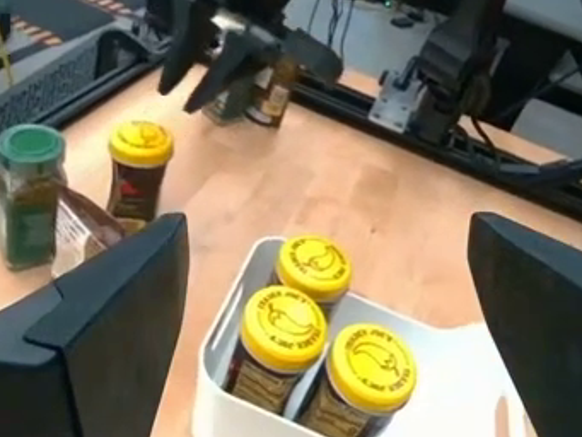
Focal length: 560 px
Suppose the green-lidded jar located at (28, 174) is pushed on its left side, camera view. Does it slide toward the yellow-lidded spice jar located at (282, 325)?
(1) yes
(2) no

(1)

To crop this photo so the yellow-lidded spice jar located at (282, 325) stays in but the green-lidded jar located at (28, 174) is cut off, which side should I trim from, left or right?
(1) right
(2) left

(2)

